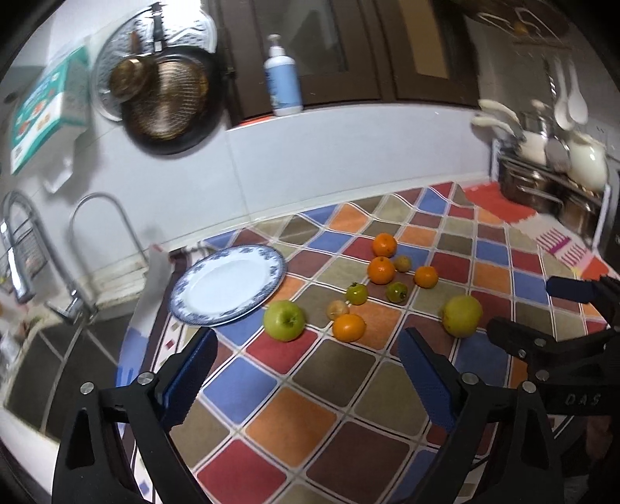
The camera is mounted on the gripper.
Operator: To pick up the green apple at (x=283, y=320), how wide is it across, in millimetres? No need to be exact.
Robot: 51 mm.
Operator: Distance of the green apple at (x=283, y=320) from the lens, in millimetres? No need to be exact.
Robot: 263 mm.
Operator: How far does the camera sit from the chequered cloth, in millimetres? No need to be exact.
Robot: 196 mm.
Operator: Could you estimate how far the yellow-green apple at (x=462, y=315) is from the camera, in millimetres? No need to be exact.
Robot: 213 mm.
